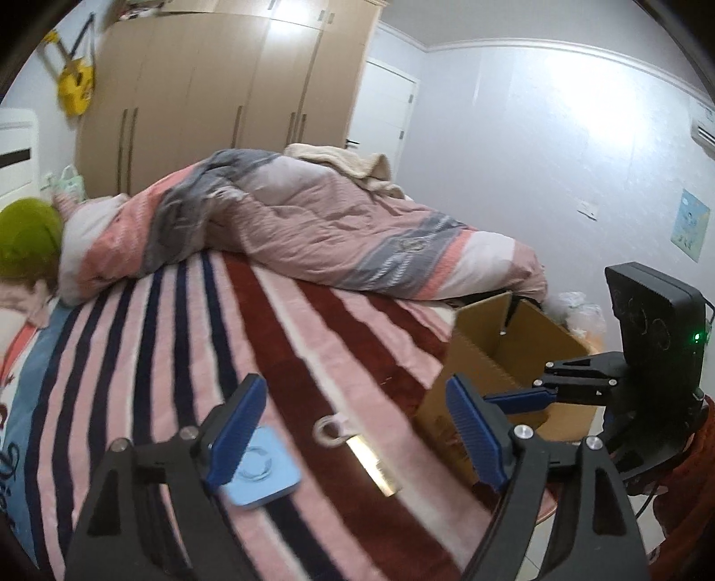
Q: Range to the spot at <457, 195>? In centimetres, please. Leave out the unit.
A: 234.8
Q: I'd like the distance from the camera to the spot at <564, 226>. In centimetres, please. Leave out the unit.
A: 154.0
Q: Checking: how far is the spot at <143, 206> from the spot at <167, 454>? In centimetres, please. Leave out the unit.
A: 63.2
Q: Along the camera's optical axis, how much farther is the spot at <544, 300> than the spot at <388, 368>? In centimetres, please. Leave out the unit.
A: 22.8
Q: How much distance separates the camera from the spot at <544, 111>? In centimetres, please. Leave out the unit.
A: 140.4
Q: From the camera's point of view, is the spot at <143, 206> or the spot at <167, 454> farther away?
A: spot at <143, 206>
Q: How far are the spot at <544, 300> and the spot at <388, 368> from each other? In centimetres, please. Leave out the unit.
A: 56.3
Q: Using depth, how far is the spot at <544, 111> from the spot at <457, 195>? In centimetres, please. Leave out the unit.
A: 121.6
